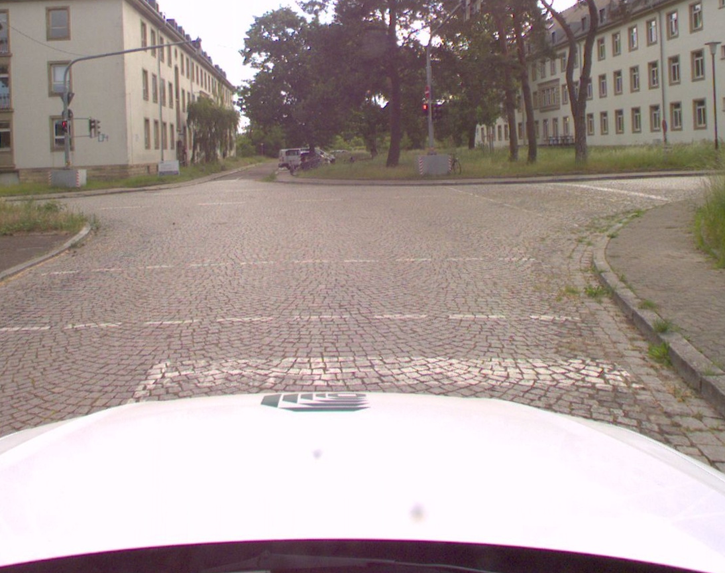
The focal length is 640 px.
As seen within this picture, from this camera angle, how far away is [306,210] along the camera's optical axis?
53.1ft

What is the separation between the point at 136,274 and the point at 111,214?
964 cm

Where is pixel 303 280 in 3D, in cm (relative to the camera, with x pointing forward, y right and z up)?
(763, -73, 9)

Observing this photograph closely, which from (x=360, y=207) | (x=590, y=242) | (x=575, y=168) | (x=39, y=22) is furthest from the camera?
(x=39, y=22)

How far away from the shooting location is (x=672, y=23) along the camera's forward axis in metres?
49.2

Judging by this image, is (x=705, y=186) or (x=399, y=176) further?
(x=399, y=176)

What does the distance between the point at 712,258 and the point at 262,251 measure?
5.85m

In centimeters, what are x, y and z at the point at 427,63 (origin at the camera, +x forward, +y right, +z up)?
(3104, 315, 1088)

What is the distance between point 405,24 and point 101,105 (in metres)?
19.6

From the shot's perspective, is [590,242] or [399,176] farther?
[399,176]

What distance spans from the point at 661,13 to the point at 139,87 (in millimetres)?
40860

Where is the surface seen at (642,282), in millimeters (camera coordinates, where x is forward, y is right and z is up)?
(7095, 2852, 87)

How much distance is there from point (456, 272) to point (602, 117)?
60421mm

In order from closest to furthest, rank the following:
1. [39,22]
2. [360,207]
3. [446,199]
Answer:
[360,207] → [446,199] → [39,22]

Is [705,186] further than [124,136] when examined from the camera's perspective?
No

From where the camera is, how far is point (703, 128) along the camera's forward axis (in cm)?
4751

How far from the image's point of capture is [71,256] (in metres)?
10.3

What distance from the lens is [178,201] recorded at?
2043cm

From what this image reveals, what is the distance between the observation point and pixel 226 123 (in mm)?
56711

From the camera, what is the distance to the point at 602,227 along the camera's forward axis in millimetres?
12385

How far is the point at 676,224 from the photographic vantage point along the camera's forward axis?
1170cm

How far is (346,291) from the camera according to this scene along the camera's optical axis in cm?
684

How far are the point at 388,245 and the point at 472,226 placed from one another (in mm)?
2774
